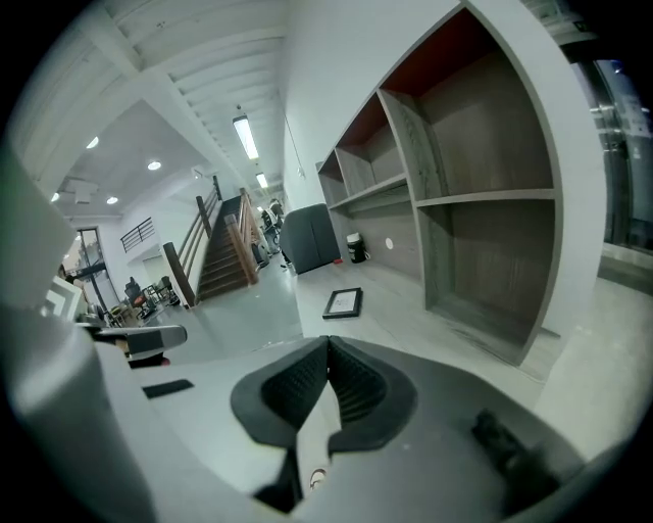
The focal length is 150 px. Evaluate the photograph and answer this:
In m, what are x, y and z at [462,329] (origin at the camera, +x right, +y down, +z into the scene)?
(0.297, 0.150, 0.259)

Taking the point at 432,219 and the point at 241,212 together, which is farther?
the point at 241,212

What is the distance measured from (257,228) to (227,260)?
1331 mm

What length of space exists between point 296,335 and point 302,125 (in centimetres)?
177.2

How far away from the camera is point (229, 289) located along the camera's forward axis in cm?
264.3

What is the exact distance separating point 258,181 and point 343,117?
149.08 inches

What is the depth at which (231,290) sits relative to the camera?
103.76 inches

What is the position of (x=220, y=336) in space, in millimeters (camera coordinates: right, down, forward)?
(-1076, 755, 1277)

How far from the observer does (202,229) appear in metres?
3.29

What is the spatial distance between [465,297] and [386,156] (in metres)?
0.51

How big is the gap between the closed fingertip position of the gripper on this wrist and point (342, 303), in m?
0.40

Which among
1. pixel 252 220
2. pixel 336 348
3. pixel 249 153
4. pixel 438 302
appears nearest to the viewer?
pixel 336 348

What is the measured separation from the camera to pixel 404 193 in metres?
0.43

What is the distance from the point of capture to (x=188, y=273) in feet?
8.06

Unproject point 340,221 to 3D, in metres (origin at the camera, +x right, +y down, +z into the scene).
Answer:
(0.071, -0.234, 0.875)

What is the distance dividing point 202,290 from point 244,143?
287.4 cm

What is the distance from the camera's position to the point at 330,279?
0.74 meters

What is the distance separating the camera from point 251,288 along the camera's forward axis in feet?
7.97

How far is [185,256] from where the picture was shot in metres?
2.51

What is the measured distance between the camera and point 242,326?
4.480 ft

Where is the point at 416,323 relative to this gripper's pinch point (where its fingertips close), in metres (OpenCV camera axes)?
(0.224, 0.098, 0.225)

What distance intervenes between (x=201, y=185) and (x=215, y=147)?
2452 mm

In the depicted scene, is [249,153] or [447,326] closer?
[447,326]

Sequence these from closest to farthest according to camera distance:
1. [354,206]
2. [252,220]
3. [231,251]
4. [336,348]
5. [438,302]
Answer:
[336,348], [438,302], [354,206], [231,251], [252,220]

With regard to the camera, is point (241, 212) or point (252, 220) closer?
point (241, 212)

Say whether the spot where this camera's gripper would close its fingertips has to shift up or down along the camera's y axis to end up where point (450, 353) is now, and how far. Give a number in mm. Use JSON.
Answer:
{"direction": "down", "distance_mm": 125}

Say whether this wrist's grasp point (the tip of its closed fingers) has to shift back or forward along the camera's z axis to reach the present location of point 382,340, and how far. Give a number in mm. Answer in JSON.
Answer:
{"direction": "forward", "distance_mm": 214}
